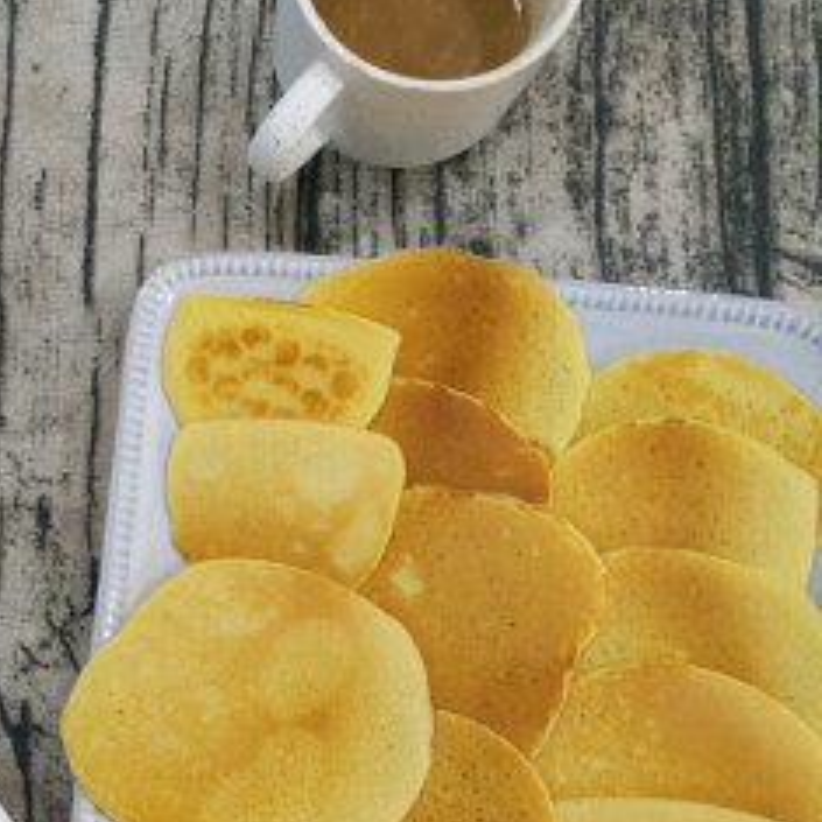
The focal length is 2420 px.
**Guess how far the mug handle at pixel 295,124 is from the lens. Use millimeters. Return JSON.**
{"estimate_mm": 589}

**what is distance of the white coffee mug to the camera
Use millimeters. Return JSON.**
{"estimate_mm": 590}

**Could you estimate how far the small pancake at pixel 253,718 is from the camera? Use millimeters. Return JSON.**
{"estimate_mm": 604}

